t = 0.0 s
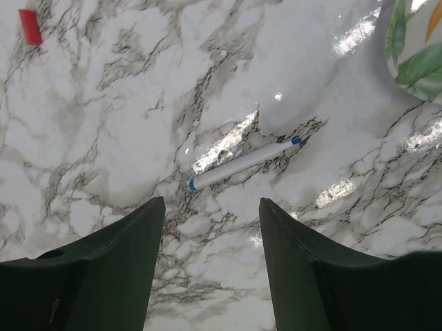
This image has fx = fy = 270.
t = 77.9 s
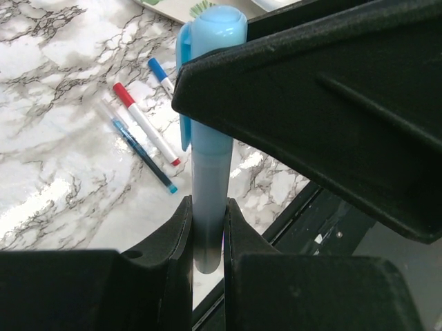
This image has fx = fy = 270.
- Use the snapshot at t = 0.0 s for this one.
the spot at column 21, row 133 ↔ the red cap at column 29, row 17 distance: 13.1 cm
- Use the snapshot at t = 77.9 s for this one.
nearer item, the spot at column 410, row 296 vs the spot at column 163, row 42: the spot at column 410, row 296
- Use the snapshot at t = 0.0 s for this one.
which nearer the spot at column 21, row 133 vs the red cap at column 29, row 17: the red cap at column 29, row 17
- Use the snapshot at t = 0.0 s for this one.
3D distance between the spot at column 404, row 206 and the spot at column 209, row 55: 21.0 cm
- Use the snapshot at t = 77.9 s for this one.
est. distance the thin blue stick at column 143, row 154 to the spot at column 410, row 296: 32.2 cm
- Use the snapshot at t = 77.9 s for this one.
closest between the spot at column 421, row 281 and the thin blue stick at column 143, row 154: the thin blue stick at column 143, row 154
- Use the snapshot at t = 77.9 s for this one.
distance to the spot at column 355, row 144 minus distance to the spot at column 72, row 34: -24.8 cm
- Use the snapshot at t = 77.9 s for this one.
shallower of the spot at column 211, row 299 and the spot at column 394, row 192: the spot at column 394, row 192
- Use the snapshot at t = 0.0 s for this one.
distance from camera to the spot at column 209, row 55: 23.2 cm
